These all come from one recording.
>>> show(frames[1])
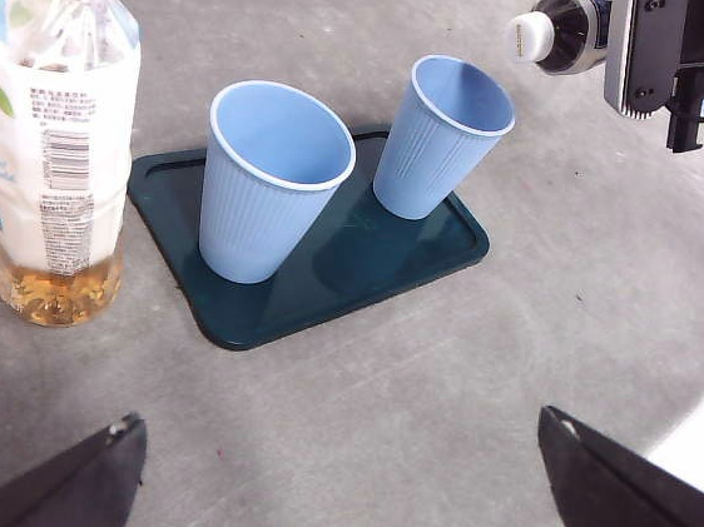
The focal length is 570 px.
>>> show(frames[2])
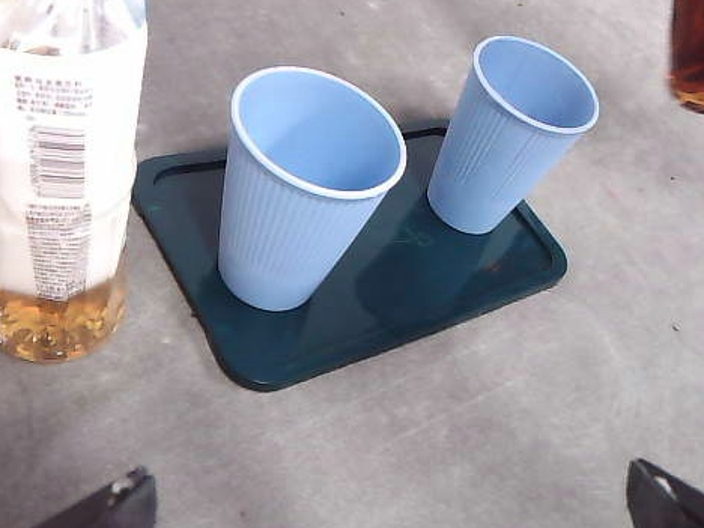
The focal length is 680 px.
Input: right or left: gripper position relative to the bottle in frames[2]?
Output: Right
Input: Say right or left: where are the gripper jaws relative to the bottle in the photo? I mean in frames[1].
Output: Right
